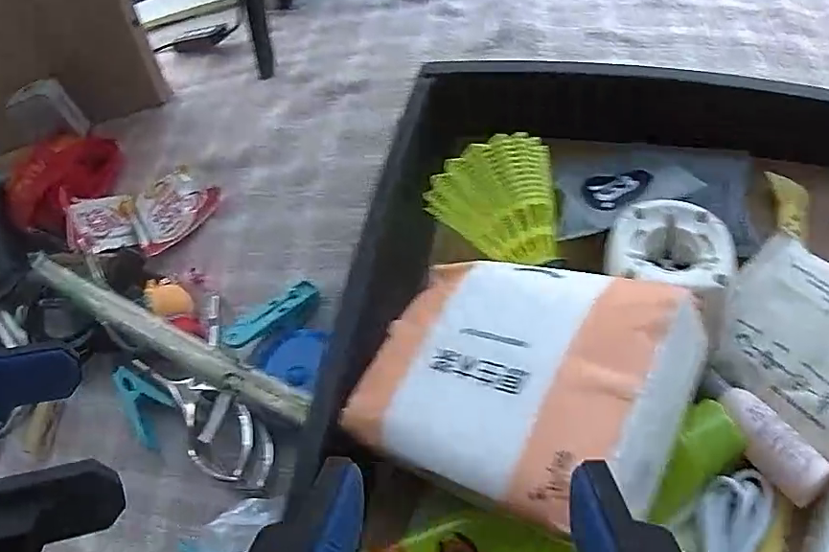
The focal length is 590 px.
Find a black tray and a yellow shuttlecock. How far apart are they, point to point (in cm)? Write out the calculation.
Black tray: at (460, 103), depth ≈ 31.3 cm
Yellow shuttlecock: at (492, 193), depth ≈ 26.3 cm
Gap in the image plane ≈ 6.5 cm
Depth gap = 31.3 − 26.3 = 5.0 cm
Distance = √(gap in the image plane² + depth gap²) = √(6.5² + 5.0²) = 8.2 cm
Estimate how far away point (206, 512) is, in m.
0.26
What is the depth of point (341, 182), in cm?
33.8
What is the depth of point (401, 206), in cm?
28.1
